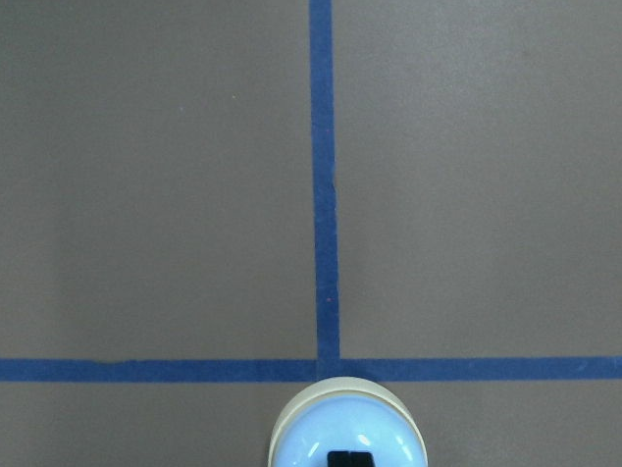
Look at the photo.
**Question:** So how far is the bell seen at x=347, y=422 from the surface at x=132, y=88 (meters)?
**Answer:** A straight line from the bell seen at x=347, y=422 to the surface at x=132, y=88 would be 0.164 meters long.

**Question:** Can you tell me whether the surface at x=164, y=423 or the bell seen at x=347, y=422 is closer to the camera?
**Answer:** Out of the surface at x=164, y=423 and the bell seen at x=347, y=422, closest to the camera is the bell seen at x=347, y=422.

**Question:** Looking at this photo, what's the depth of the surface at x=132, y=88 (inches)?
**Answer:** Seen from the camera, the surface at x=132, y=88 lies at a depth of 7.8 inches.

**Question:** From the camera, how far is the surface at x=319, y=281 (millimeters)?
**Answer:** From the lens, the surface at x=319, y=281 is about 196 millimeters away.

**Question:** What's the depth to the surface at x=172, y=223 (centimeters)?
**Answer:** Relative to the camera, the surface at x=172, y=223 sits at a depth of 19.6 centimeters.

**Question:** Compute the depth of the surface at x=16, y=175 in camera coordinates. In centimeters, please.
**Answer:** The distance between the lens and the surface at x=16, y=175 is 19.7 centimeters.

